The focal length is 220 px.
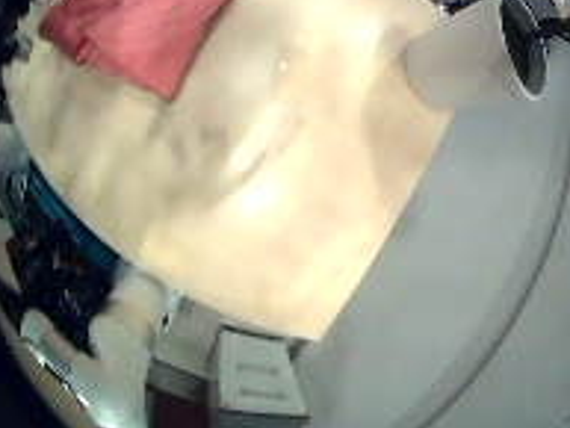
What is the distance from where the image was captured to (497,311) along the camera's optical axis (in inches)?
17.42

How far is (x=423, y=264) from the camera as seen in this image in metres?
0.746

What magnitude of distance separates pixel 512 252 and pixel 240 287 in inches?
28.60

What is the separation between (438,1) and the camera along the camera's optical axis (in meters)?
0.612

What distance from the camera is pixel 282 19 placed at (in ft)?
0.890

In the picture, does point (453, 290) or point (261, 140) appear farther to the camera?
point (453, 290)

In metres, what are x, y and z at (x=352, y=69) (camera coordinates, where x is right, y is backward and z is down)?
(0.102, -0.306, -0.241)

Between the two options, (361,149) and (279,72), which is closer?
(279,72)

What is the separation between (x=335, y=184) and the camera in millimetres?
365

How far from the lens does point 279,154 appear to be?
341 millimetres

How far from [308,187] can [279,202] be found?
0.173 ft

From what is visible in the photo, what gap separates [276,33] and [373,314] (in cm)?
101.7

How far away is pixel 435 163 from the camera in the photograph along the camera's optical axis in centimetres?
83.8

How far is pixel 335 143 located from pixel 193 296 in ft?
1.198

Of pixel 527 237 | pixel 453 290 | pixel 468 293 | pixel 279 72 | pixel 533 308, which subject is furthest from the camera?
pixel 453 290

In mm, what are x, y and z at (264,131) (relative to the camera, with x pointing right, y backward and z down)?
(-36, -328, -122)

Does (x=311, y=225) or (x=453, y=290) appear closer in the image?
(x=311, y=225)

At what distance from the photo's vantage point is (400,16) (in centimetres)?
27.3

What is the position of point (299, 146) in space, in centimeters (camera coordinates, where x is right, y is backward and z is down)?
(2.0, -34.0, -10.5)

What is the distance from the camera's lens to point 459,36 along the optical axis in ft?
0.560

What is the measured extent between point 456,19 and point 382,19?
0.500 ft

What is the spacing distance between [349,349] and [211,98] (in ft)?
3.498

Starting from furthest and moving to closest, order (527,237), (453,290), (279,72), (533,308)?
(453,290) > (527,237) > (533,308) > (279,72)
